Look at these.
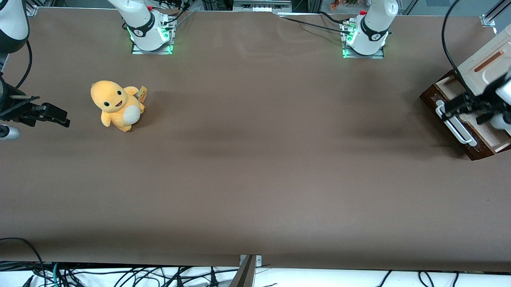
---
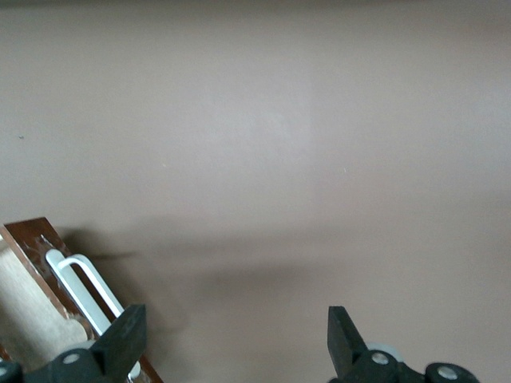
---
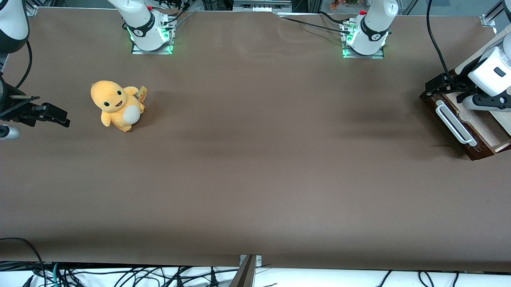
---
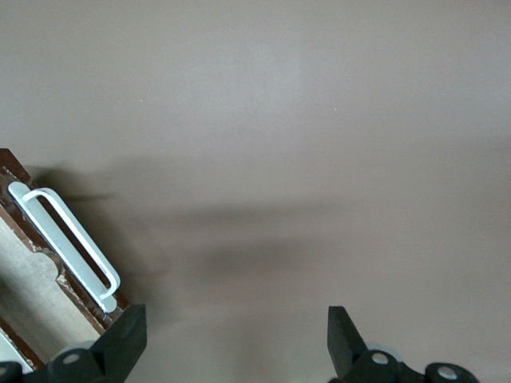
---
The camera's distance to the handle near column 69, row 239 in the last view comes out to 43.2 cm.
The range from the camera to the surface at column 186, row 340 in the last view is 63.1 cm.
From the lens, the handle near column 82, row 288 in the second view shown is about 42.3 cm away.
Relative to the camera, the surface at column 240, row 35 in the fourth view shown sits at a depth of 50.7 cm.
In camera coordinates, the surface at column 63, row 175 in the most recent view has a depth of 55.0 cm.
